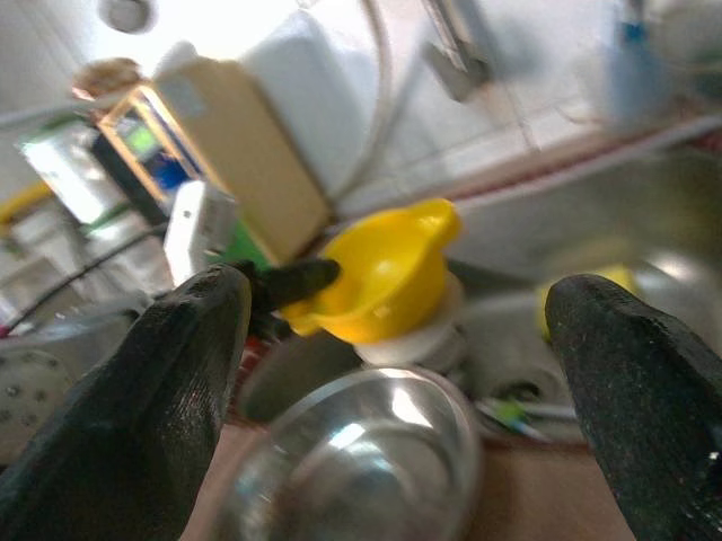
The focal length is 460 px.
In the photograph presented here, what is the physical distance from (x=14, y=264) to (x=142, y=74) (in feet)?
1.187

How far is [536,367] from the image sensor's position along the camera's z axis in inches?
18.74

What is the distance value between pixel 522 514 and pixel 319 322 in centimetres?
18.7

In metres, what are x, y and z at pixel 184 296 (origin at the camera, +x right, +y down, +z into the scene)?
(-0.031, 0.006, 0.079)

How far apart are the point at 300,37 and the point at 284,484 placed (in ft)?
1.807

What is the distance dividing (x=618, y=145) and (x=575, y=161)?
39mm

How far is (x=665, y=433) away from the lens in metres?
0.063

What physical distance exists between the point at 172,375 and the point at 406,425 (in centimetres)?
21.2

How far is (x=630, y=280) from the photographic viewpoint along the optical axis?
465 mm

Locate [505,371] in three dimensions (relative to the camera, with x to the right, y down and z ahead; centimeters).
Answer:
(15.6, 11.6, 49.4)

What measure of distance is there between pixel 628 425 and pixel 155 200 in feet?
2.242

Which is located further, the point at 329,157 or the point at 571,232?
the point at 329,157

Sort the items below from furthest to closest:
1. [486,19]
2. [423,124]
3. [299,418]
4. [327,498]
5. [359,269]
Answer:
1. [423,124]
2. [486,19]
3. [359,269]
4. [299,418]
5. [327,498]

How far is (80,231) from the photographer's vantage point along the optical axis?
814 mm

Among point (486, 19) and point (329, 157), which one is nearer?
point (486, 19)

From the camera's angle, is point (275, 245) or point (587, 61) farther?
point (275, 245)

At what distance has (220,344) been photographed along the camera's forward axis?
8.1 cm

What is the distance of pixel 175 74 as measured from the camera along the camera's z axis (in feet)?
1.776

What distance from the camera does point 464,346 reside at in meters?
0.536

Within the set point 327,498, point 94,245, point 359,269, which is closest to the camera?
point 327,498

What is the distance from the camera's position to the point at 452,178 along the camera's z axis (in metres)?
0.611

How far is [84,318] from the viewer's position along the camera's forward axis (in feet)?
0.863

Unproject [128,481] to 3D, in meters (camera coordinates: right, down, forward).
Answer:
(-0.030, 0.027, 0.057)
